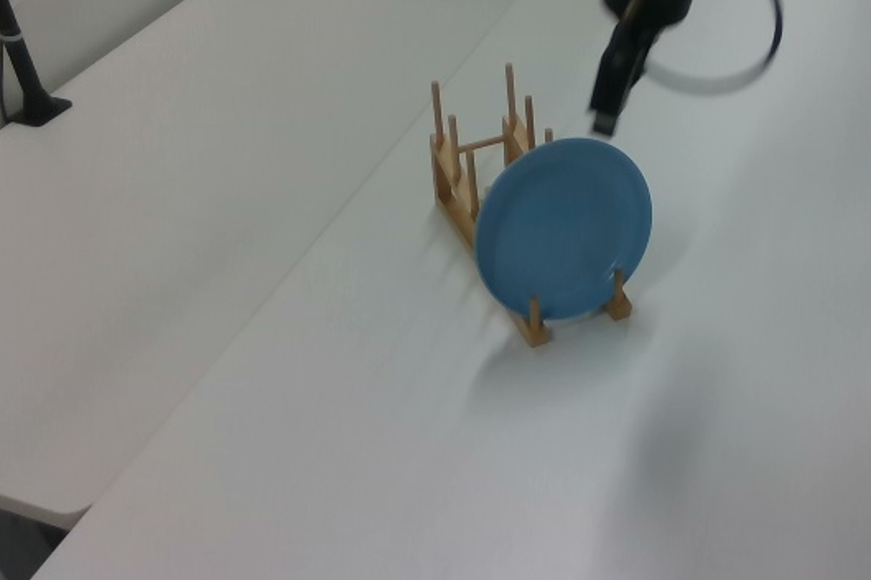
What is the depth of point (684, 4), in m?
0.81
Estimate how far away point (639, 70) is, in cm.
85.1
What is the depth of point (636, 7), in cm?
80.4
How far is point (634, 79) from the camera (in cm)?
85.2
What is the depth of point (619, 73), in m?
0.82
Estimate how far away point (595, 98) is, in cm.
84.0
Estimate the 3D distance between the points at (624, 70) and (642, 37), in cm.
3.6
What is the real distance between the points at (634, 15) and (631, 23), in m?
0.009
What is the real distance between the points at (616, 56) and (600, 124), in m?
0.09
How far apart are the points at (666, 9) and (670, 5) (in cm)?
0.5
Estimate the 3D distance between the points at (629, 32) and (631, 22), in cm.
1.0
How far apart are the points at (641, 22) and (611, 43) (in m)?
0.05
